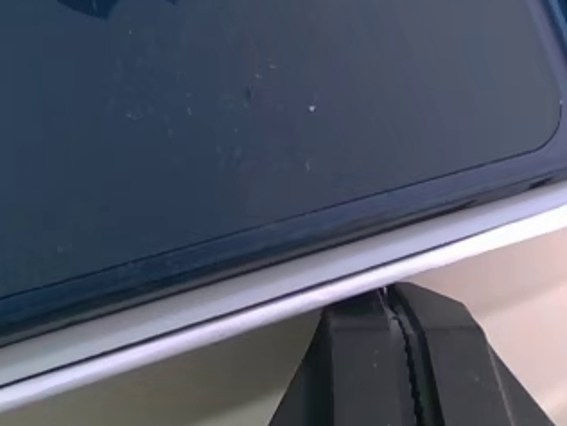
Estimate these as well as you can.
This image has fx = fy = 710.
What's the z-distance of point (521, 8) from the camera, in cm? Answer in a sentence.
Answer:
The camera is 10.1 cm from point (521, 8).
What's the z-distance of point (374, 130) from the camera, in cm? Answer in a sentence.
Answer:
The camera is 8.7 cm from point (374, 130).
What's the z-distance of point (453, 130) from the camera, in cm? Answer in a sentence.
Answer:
The camera is 9.1 cm from point (453, 130).
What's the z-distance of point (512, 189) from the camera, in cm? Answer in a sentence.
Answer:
The camera is 9.5 cm from point (512, 189).
